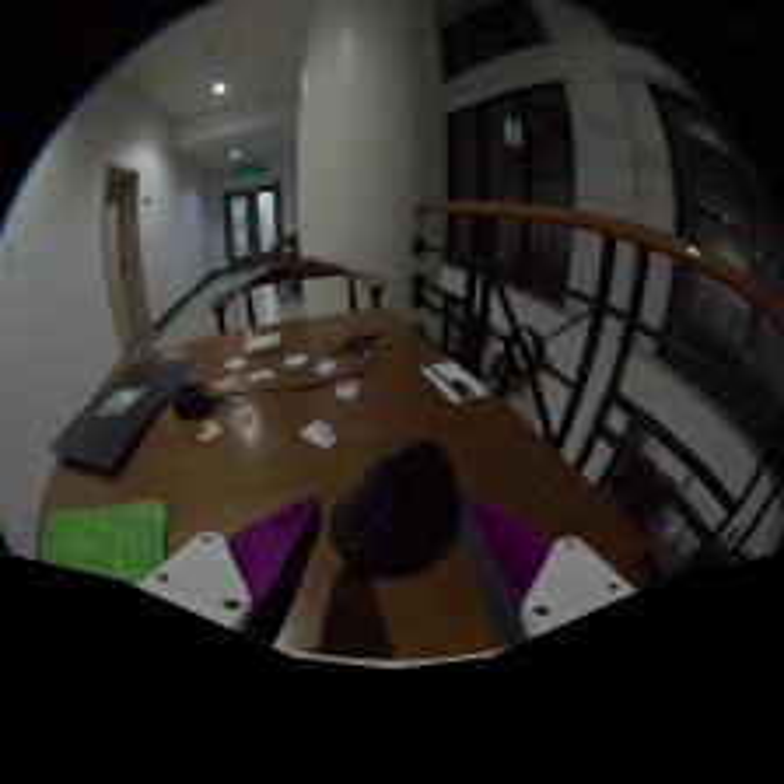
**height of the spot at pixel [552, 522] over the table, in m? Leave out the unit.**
0.000

